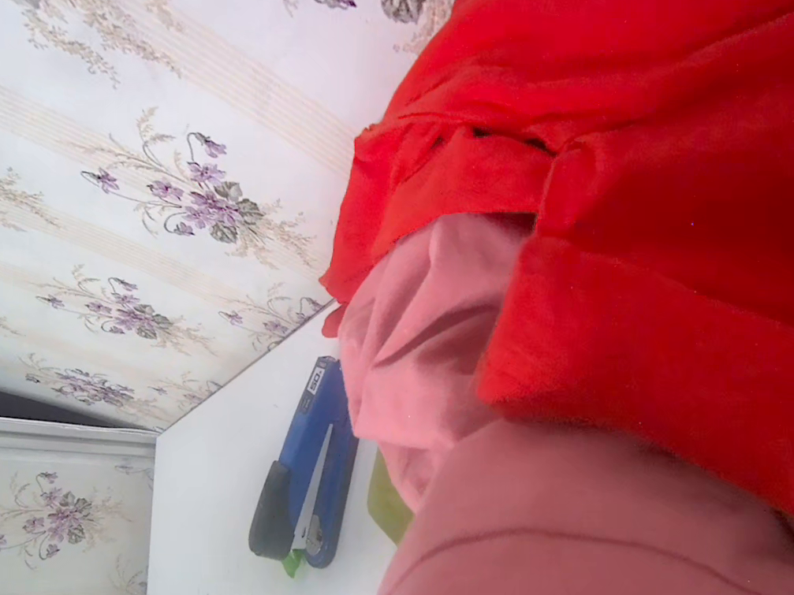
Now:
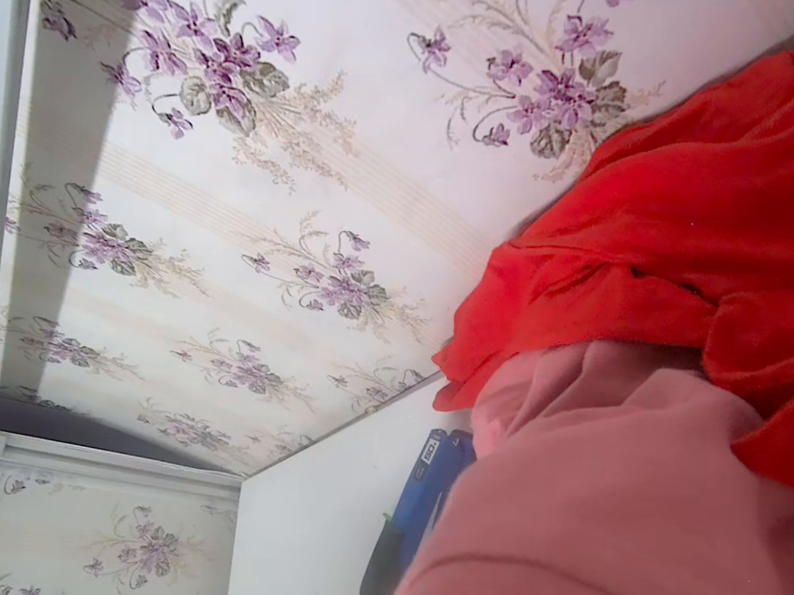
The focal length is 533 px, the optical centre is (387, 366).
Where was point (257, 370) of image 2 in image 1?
[140, 312]
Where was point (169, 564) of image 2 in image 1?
[83, 530]
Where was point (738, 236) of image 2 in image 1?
[582, 70]
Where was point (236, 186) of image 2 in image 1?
[47, 79]
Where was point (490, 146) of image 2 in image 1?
[335, 8]
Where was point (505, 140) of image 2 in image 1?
[351, 0]
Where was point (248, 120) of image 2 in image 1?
out of view
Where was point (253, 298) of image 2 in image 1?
[111, 225]
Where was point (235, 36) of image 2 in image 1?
out of view
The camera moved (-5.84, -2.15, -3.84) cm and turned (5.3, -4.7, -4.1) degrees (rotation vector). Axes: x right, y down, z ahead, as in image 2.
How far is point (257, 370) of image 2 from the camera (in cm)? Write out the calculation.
In image 1: (140, 312)
Lens distortion: small
With the camera's turn undone = (140, 312) rotated by (-5.3, 4.7, 4.1) degrees = (195, 347)
Shift in x = 195 - 257 = -62 px
Pixels from centre = 195 - 387 = -192 px
Depth = (focal length * move right - pixels from centre * move ahead) / shift = (533 * (-5.84) - (-192) * (-3.84)) / (-62) = (-3112.72 - 737.28) / (-62) = -3850 / (-62) = 62.1 cm
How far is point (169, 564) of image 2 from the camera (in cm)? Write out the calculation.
In image 1: (83, 530)
Lens distortion: small, but non-square pixels can throw off triangulation
Depth ≈ 83.0 cm
